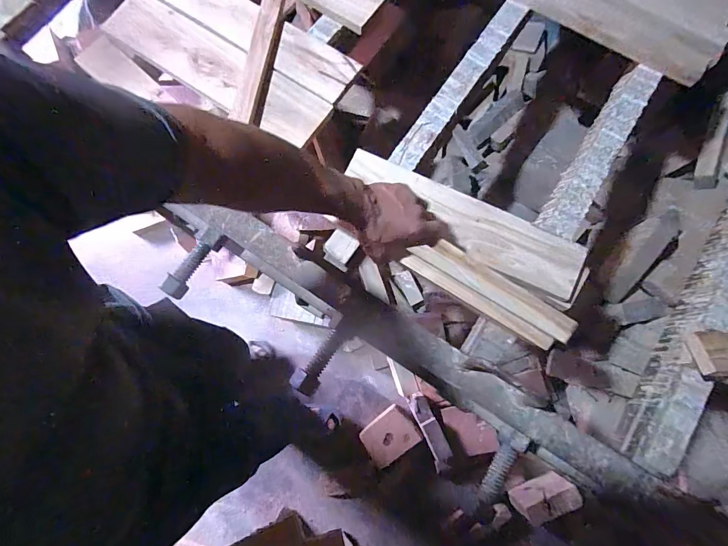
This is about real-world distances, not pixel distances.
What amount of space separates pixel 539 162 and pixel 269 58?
0.848 metres

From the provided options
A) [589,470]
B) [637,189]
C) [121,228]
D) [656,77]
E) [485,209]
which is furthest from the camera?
[121,228]

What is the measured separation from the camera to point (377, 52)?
1292 mm

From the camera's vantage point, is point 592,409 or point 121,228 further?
point 121,228

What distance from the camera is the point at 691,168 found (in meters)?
1.154

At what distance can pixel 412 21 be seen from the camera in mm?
1241

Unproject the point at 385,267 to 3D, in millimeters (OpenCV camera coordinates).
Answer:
(77, -18, 1375)

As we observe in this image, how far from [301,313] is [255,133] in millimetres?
951

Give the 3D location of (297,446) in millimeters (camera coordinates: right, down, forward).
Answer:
(-225, 575, 1210)

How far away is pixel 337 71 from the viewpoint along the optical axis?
2.503 feet

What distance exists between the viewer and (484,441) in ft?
3.807

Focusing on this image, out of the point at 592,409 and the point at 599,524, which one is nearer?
the point at 599,524

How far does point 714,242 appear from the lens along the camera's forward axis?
0.763m

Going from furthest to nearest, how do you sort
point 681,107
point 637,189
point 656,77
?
point 637,189 > point 681,107 > point 656,77

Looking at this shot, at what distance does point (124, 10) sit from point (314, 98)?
480 mm

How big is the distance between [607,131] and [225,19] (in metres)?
0.816

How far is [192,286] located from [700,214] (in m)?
1.669

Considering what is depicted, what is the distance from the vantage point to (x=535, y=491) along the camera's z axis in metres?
1.115

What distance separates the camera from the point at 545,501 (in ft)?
3.592

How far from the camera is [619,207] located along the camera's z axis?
1.287 m

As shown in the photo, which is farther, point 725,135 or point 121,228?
point 121,228

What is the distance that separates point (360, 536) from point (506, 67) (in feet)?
5.306

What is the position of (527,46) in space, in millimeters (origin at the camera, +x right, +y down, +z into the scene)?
(520, -724, 1251)
